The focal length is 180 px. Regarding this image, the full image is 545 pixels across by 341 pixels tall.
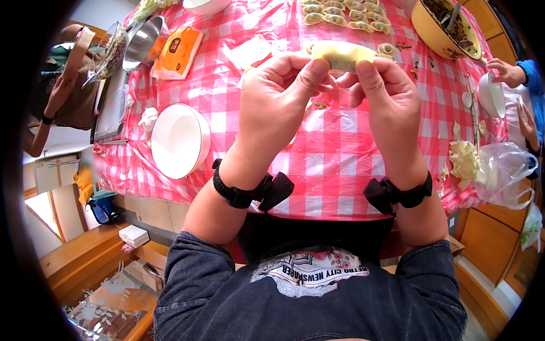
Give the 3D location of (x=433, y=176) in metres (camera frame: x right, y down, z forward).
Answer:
(0.305, 0.015, 0.280)

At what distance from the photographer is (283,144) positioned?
17.8 centimetres

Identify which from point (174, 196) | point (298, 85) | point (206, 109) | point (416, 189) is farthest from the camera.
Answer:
point (174, 196)

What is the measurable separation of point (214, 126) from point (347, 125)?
9.49 inches

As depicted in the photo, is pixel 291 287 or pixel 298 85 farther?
pixel 291 287

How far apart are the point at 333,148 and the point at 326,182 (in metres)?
0.06

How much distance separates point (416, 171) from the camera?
0.18m

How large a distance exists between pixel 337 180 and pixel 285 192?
10.8cm

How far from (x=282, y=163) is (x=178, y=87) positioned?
0.28 meters

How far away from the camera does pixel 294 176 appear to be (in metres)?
0.30

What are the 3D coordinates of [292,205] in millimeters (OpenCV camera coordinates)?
(4, 65, 312)

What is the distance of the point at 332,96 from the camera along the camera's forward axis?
27.2 centimetres

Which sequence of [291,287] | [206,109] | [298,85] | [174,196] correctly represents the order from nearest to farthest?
[298,85], [291,287], [206,109], [174,196]

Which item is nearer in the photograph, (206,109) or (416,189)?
(416,189)

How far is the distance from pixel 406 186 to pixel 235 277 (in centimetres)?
30.2

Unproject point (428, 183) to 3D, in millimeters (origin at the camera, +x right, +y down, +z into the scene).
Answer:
(200, 20, 193)

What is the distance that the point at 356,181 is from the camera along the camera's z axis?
0.966 ft

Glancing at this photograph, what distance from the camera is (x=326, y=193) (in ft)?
1.00

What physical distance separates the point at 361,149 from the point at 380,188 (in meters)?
0.09

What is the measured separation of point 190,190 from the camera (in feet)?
1.06

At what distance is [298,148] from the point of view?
0.29 m

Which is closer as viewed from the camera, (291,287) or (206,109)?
(291,287)

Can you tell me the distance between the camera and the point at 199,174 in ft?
1.04
